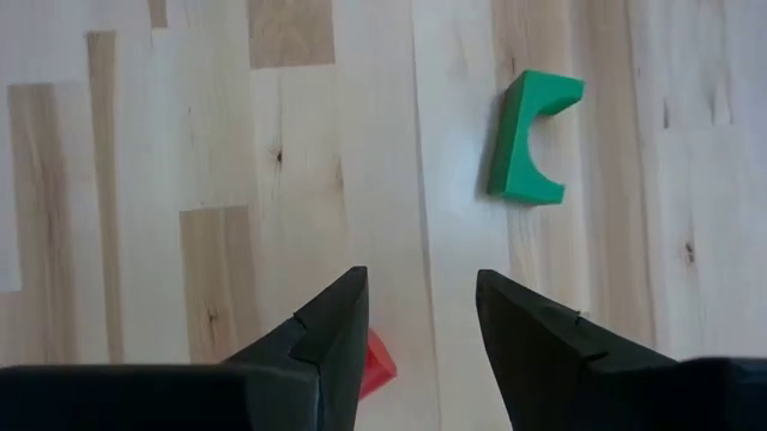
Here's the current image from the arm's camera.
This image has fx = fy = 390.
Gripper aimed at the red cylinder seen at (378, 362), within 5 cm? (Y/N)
N
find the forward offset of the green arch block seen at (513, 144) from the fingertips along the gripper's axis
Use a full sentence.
The forward distance from the fingertips along the gripper's axis to the green arch block seen at (513, 144) is 8.8 cm.
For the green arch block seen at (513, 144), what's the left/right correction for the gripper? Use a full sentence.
The left/right gap between the gripper fingers and the green arch block seen at (513, 144) measures 4.7 cm right.
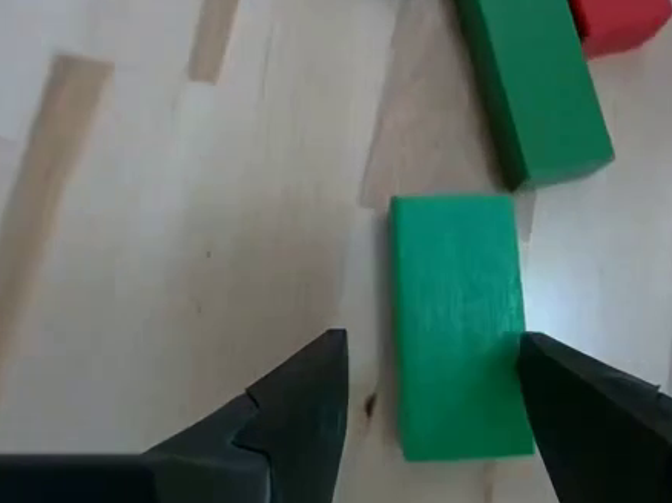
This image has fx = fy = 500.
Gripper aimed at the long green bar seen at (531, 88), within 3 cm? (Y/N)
N
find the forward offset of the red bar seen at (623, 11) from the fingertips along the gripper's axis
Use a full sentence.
The forward distance from the fingertips along the gripper's axis to the red bar seen at (623, 11) is 4.4 cm.
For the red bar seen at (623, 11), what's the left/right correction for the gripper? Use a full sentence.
The left/right gap between the gripper fingers and the red bar seen at (623, 11) measures 4.7 cm right.
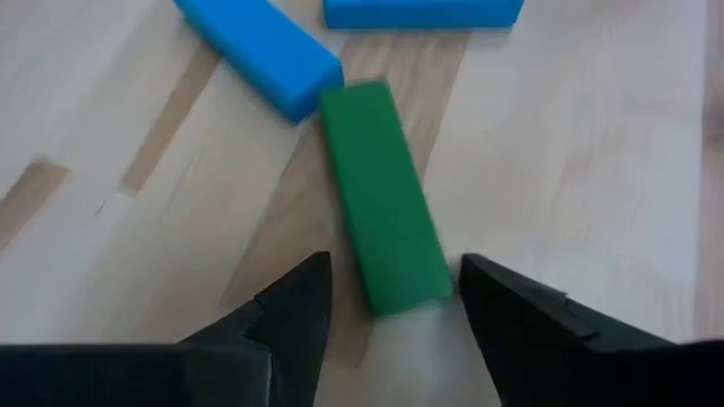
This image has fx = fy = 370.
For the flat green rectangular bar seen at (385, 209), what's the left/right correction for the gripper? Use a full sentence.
The left/right gap between the gripper fingers and the flat green rectangular bar seen at (385, 209) measures 0.6 cm left.
